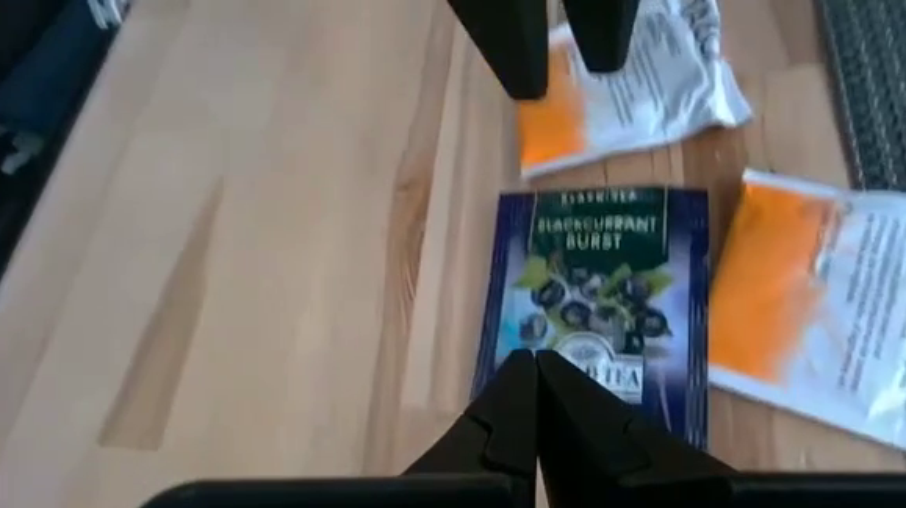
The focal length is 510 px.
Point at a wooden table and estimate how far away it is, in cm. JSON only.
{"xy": [266, 235], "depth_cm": 20.6}
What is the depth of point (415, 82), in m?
0.214
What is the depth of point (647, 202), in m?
0.156
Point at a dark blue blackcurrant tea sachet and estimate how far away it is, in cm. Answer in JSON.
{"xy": [596, 293], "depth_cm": 15.0}
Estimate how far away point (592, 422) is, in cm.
7.1
